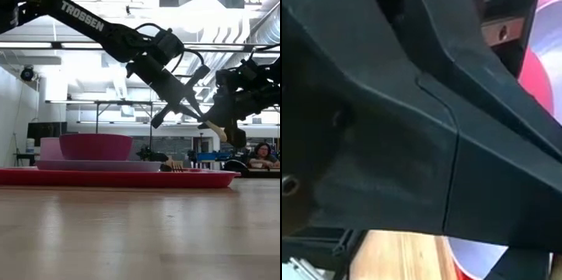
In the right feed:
please estimate depth for point (503, 86)
I need it in inches. Number only. Answer: 3.7
please estimate depth for point (555, 239)
I need it in inches. Number only. Answer: 3.1
please estimate depth for point (368, 262)
I need it in inches. Number only. Answer: 29.6
please estimate depth for point (362, 3)
I need it in inches. Number only. Answer: 3.6
please estimate depth for point (530, 241)
I need it in inches. Number only. Answer: 3.2
please estimate depth for point (484, 187)
I need it in inches. Number only. Answer: 3.2
What is the Euclidean distance between point (555, 239) and point (503, 86) (inches)? Number only. Answer: 1.5
